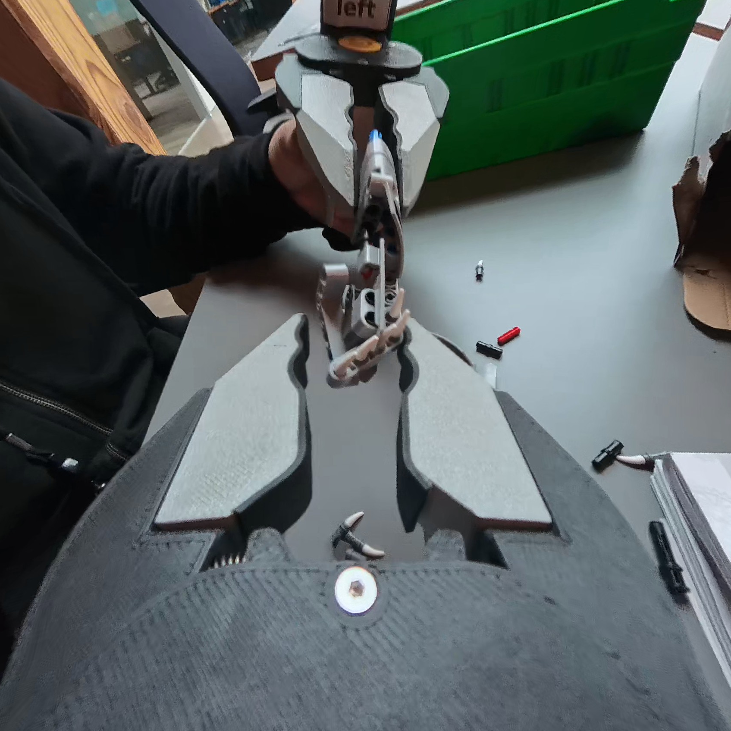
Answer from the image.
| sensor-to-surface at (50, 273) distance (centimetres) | 29 |
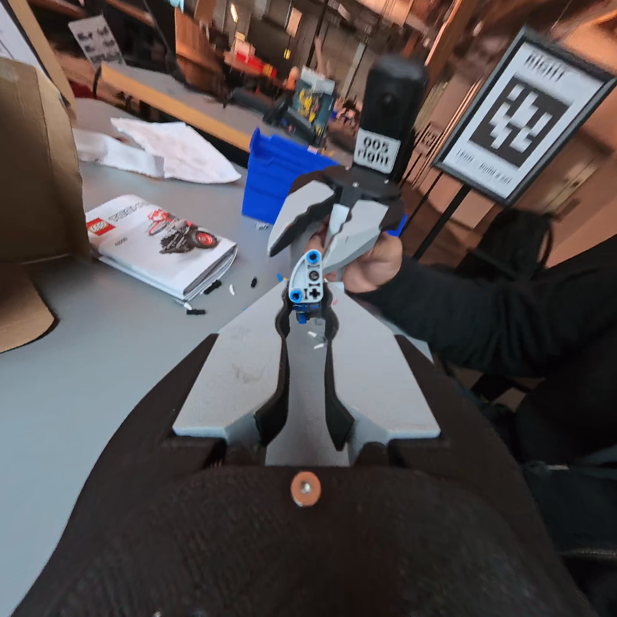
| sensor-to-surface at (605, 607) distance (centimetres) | 19 |
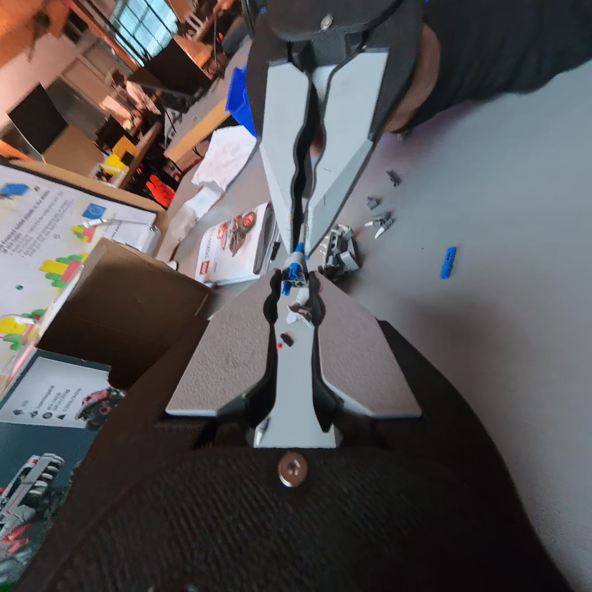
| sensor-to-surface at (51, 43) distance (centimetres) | 489 |
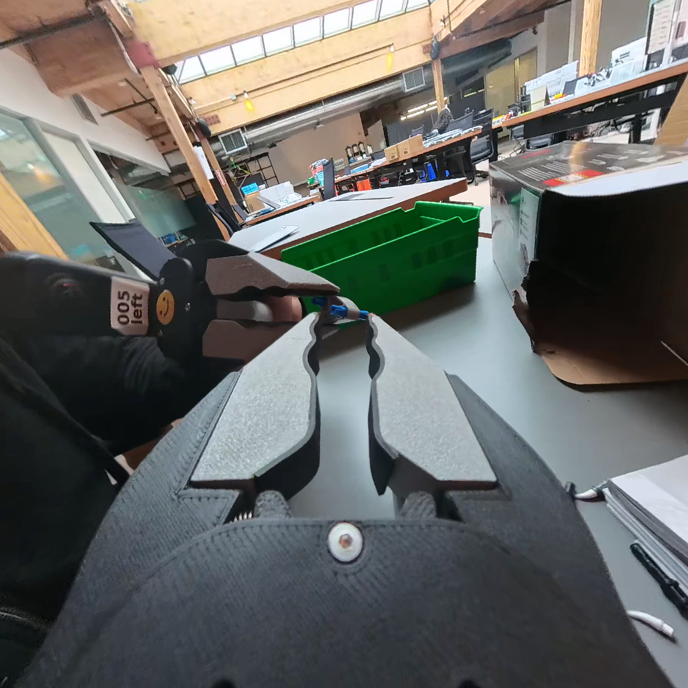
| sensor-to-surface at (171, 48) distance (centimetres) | 387 |
